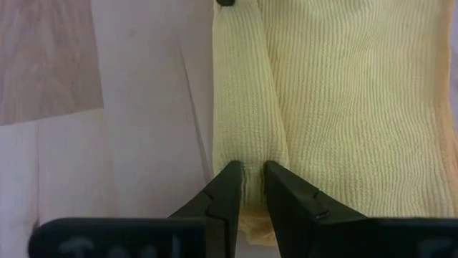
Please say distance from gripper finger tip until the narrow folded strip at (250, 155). 9 mm
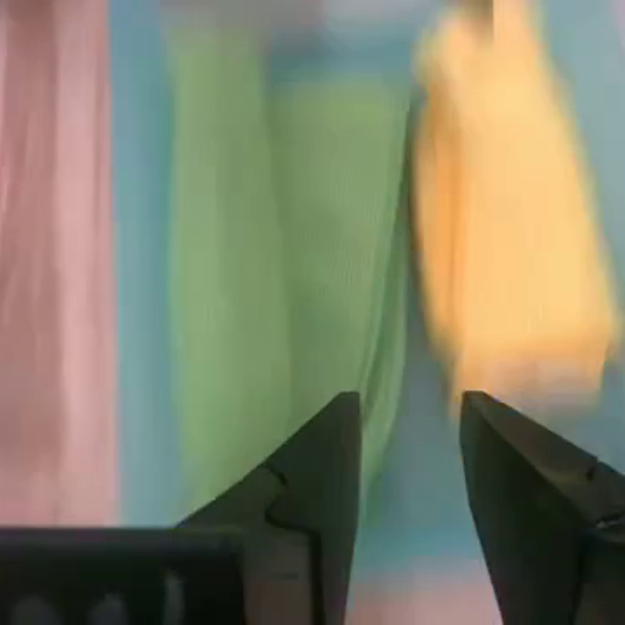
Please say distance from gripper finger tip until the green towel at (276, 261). 140 mm
